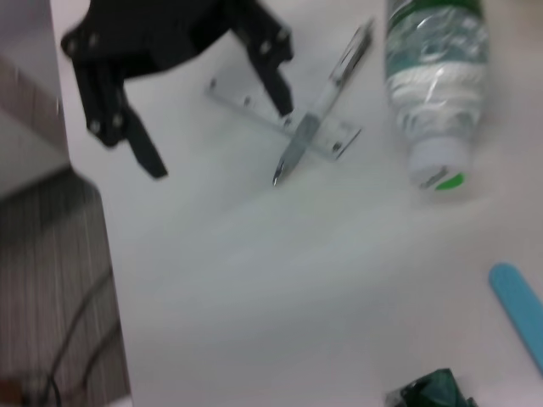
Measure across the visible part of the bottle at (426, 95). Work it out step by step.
True size ≈ 5.2 cm
Opposite edges: (389, 95), (484, 95)
Apparent size = 484 − 389 = 95 px
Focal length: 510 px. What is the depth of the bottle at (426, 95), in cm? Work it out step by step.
Depth = focal length × true size ÷ apparent size = 510 × 5.2 ÷ 95 = 27.9 cm
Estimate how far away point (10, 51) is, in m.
0.77
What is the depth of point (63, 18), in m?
0.58
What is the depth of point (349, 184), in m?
0.33
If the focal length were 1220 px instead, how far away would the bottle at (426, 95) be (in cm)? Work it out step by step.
Depth = focal length × true size ÷ apparent size = 1220 × 5.2 ÷ 95 = 66.8 cm
